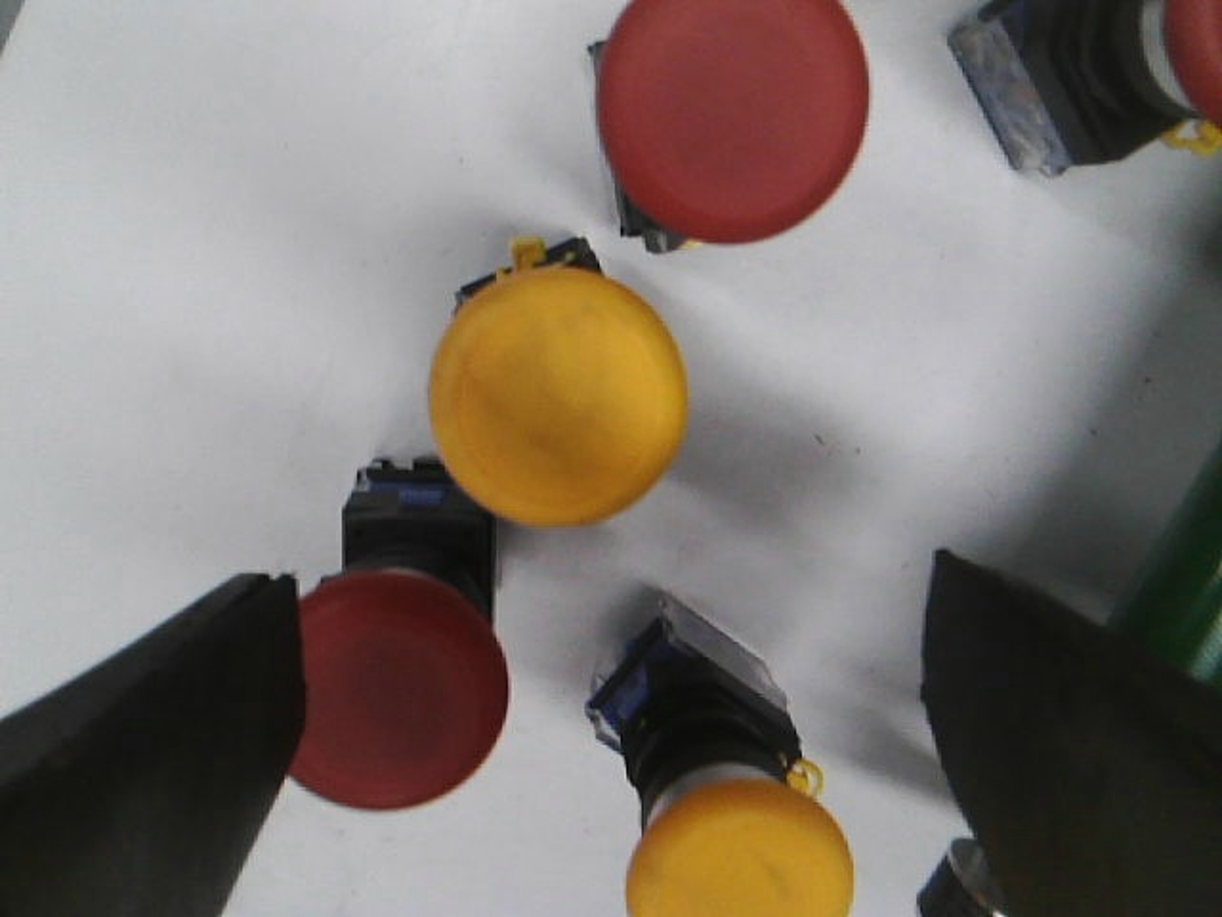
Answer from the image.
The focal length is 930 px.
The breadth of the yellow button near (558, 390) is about 3.8 centimeters.
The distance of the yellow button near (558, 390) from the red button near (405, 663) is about 4.7 centimeters.
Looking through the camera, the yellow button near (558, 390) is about 13.5 centimeters away.
